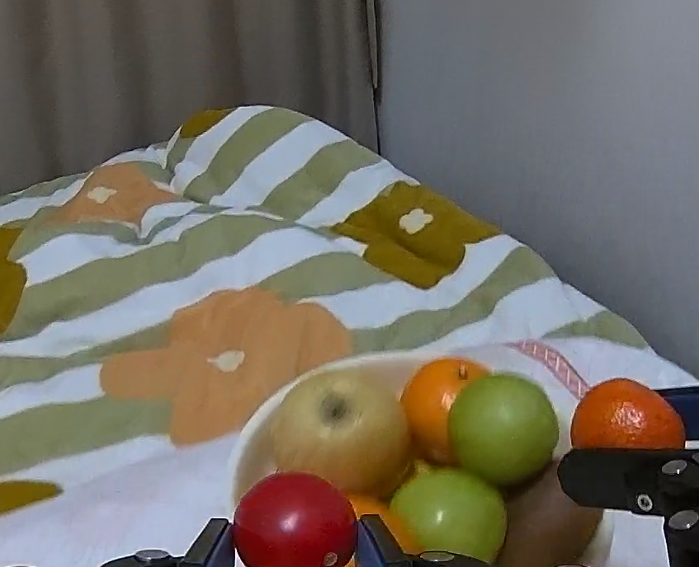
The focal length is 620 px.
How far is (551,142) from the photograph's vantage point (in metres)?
1.03

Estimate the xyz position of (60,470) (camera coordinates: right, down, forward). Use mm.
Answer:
(-290, 181, 550)

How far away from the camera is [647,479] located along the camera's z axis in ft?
0.46

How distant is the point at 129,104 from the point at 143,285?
64.7cm

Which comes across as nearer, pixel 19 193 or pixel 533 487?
pixel 533 487

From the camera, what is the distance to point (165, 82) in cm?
126.5

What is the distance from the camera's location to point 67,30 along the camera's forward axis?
109.6 centimetres

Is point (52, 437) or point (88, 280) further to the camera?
point (88, 280)

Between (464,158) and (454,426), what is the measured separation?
1.06 metres

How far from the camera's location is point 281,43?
135.4 centimetres

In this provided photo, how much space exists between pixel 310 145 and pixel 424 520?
0.89m

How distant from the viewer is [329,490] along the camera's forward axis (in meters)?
0.14

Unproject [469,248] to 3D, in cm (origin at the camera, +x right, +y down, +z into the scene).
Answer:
(16.2, -5.0, 82.9)

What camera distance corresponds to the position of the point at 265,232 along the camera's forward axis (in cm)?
85.4

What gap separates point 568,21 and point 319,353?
2.232 feet

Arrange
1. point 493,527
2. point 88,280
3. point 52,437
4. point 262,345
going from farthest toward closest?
point 88,280 > point 262,345 > point 52,437 > point 493,527

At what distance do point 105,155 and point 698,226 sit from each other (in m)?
1.15

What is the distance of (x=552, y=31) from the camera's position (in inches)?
37.02

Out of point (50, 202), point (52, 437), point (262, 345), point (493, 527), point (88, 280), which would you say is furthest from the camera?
point (50, 202)

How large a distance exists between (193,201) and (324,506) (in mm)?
1002

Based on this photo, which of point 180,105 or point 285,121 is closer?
point 285,121

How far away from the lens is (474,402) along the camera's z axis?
10.93 inches

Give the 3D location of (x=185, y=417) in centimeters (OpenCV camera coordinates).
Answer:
(-17.1, 13.7, 61.6)
